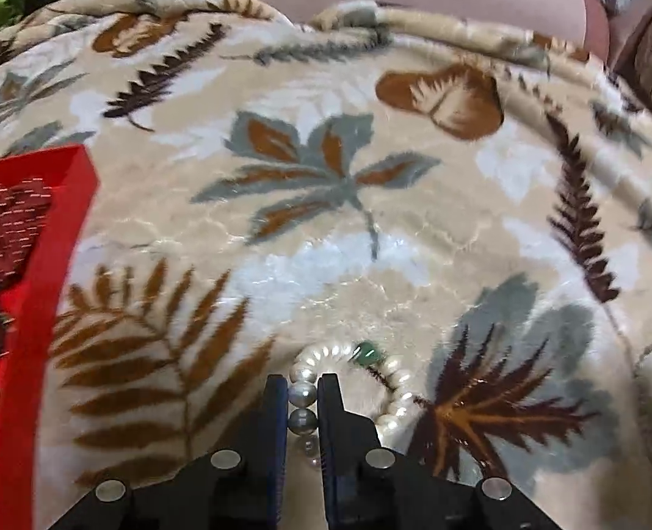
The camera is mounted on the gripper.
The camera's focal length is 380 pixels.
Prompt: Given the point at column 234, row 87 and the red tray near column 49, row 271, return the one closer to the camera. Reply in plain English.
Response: The red tray near column 49, row 271, by the look of it.

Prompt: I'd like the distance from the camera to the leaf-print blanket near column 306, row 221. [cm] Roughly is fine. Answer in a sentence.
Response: It's 22 cm away.

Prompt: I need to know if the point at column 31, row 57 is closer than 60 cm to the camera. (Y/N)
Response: Y

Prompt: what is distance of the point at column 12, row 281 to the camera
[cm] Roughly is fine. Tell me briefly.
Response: Approximately 16 cm.

